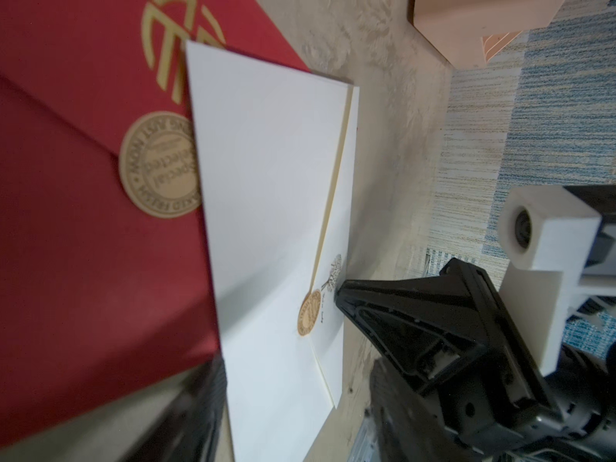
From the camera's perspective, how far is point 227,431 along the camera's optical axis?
4.15 inches

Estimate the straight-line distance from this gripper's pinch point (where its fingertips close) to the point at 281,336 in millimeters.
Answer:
31

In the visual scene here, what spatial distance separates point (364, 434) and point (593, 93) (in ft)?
1.94

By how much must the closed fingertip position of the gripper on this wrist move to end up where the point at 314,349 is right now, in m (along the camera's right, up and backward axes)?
(0.006, -0.021, -0.066)

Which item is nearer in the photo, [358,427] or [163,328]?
[163,328]

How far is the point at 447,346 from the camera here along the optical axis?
16.1 cm

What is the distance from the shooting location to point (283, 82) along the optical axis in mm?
93

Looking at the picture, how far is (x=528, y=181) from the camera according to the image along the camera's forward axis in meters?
0.49

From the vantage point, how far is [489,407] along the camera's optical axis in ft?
0.47

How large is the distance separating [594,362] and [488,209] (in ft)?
1.44

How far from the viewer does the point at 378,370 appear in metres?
0.10

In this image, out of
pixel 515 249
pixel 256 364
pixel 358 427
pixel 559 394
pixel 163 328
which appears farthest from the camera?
pixel 358 427

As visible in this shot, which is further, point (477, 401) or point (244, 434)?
point (477, 401)

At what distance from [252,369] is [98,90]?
103 mm

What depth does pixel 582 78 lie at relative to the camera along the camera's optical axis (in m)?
0.41

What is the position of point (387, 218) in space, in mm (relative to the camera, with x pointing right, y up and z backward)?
(75, 11, -247)

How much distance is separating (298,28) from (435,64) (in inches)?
11.40

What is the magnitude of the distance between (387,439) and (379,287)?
91mm

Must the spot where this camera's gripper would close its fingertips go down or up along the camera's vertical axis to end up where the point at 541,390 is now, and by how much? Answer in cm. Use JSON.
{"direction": "down", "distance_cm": 2.8}

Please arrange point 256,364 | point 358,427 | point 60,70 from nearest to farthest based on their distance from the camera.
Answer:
point 60,70 < point 256,364 < point 358,427

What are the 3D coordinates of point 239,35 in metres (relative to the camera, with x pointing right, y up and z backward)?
(-0.020, 0.054, -0.074)

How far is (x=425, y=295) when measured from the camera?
168 mm

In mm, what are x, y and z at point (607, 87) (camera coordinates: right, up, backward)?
(460, 205, -401)

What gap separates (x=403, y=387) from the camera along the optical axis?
0.08 metres

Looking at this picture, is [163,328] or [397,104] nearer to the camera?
[163,328]

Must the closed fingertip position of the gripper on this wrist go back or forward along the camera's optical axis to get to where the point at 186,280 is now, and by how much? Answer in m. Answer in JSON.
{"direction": "back", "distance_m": 0.022}

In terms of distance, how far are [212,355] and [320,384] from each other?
11.7 centimetres
